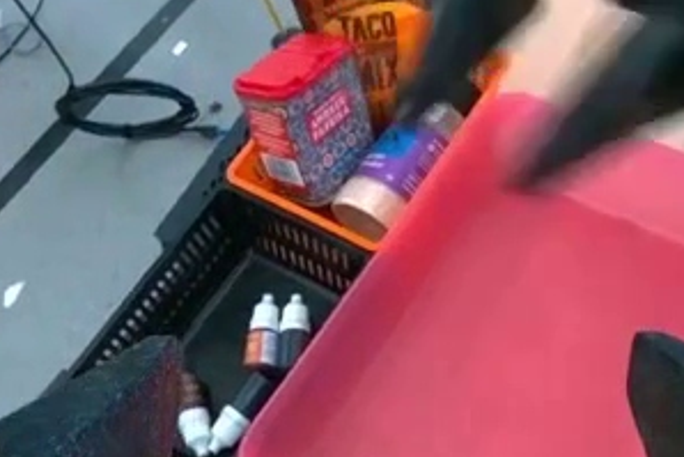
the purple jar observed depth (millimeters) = 424
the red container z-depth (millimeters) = 413
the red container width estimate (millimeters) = 74
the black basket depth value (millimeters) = 453
